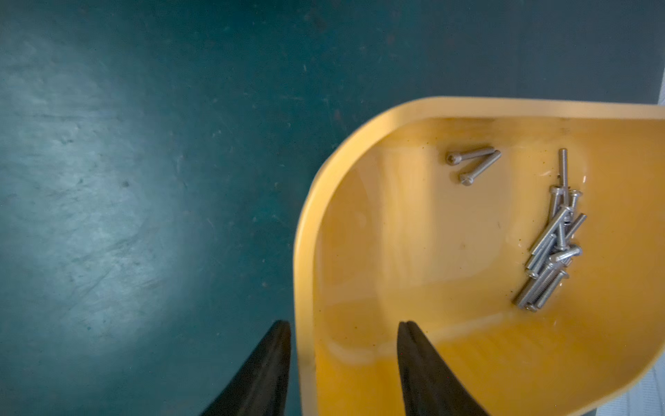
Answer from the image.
Q1. How far away from the viewer does pixel (520, 60) sit? Use centimetres. Say it as you would aloud.
A1. Seventeen centimetres.

Q2. Which is farther from the spot the photo was taken from, pixel (190, 114) or the storage box at (306, 223)?
A2. Pixel (190, 114).

Q3. pixel (213, 306) vs pixel (522, 302), which is further away
A3. Pixel (522, 302).

Q4. Let me know whether pixel (306, 82) is farther from the camera than 6 centimetres. Yes or no?
A4. Yes.

Q5. If I'm looking through this camera, how far away is pixel (234, 65)? Use centimetres. Say it as you would aloud.
A5. Twelve centimetres.

